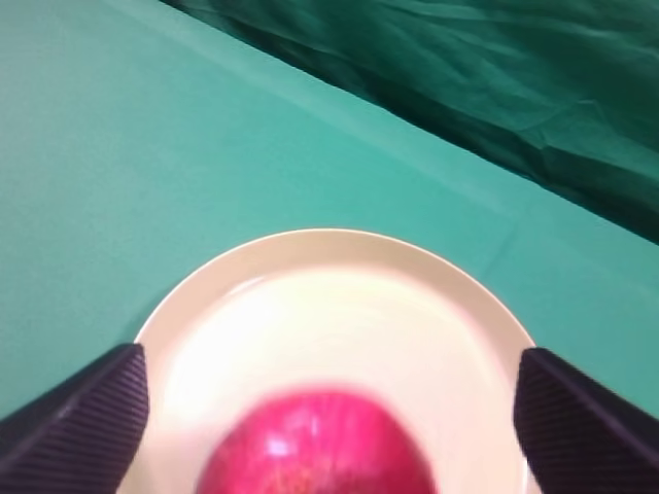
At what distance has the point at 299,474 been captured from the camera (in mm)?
202

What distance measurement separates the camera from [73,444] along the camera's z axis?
0.297 ft

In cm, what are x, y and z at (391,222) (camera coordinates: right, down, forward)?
(3.8, -1.2, 31.7)

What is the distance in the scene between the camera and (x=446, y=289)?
0.898ft

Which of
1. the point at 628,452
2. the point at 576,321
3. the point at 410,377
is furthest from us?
the point at 576,321

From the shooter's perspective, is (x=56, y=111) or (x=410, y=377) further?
(x=56, y=111)

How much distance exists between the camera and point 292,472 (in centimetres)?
20.2

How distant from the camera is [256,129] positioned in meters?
0.365

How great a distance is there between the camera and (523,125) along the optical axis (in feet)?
1.257

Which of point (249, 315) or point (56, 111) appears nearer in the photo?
point (249, 315)

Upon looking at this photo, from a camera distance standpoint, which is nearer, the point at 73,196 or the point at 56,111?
the point at 73,196

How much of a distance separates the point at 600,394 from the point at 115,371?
0.310 feet

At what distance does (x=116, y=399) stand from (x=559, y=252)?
0.280m

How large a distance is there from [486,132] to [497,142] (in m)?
0.012

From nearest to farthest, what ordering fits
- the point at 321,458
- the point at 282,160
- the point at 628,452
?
the point at 628,452 < the point at 321,458 < the point at 282,160

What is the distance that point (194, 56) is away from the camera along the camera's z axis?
42.1 centimetres

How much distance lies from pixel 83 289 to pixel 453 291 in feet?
0.620

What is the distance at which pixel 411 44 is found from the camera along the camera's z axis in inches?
15.64

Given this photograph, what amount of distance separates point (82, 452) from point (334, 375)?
0.152 metres

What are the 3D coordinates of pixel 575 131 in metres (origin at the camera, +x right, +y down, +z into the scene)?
(0.172, -0.078, 0.366)

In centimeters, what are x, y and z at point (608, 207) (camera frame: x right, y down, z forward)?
(20.3, -2.5, 38.0)

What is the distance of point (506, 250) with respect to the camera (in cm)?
31.2

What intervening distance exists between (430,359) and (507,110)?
221mm
